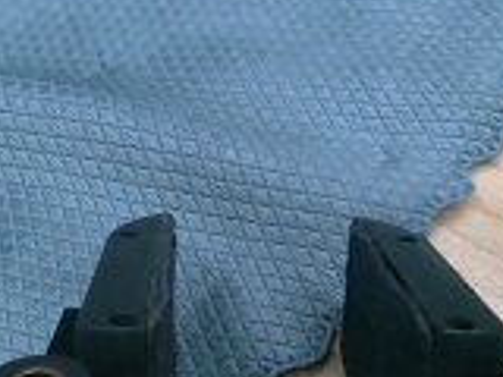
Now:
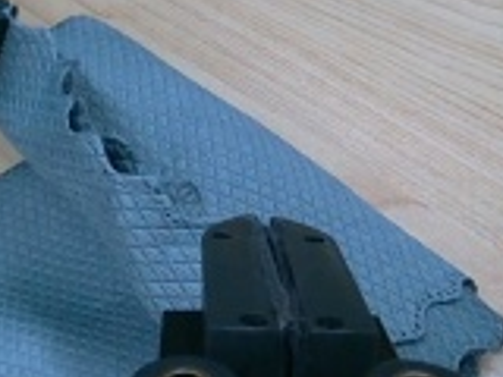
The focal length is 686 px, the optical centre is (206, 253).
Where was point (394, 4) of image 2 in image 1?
out of view
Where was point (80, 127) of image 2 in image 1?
moved
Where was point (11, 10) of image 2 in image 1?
moved
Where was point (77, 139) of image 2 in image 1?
moved
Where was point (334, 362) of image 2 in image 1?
on the gripper
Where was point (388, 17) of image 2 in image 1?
out of view
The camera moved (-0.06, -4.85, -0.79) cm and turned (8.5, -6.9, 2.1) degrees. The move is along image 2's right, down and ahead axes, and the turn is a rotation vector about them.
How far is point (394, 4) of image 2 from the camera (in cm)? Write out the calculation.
In image 1: out of view, so can't triangulate
Estimated depth ≈ 23.1 cm
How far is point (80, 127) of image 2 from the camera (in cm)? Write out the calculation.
In image 1: it moved, so can't triangulate
Estimated depth ≈ 14.2 cm
